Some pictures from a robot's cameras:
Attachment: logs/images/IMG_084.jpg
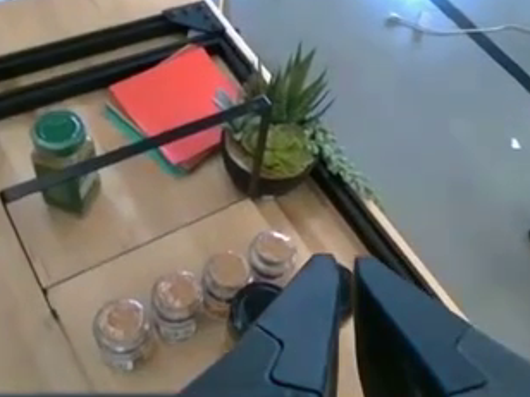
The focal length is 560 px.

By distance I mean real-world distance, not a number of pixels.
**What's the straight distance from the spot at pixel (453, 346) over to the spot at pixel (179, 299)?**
approximately 36.1 cm

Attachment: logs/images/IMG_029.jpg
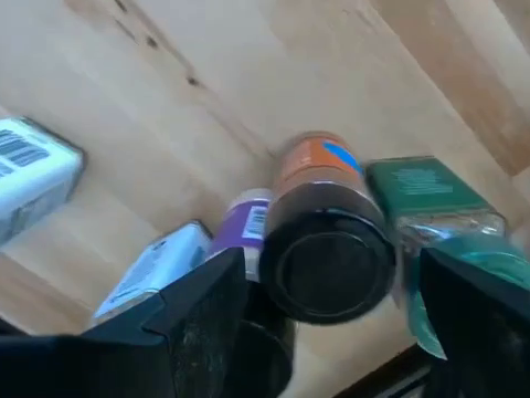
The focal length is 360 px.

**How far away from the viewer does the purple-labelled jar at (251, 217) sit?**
approximately 17.8 cm

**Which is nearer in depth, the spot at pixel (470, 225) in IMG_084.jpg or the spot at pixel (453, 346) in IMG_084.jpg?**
the spot at pixel (453, 346) in IMG_084.jpg

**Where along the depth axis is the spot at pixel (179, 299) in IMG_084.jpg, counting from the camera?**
approximately 41.4 cm

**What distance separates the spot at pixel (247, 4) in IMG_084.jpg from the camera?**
approximately 203.1 cm

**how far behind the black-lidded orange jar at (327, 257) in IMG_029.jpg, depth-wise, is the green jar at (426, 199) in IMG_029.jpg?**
approximately 3.3 cm

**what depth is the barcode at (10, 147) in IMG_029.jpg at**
approximately 18.4 cm

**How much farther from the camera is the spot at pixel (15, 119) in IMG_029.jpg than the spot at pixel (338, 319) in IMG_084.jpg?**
12.6 cm

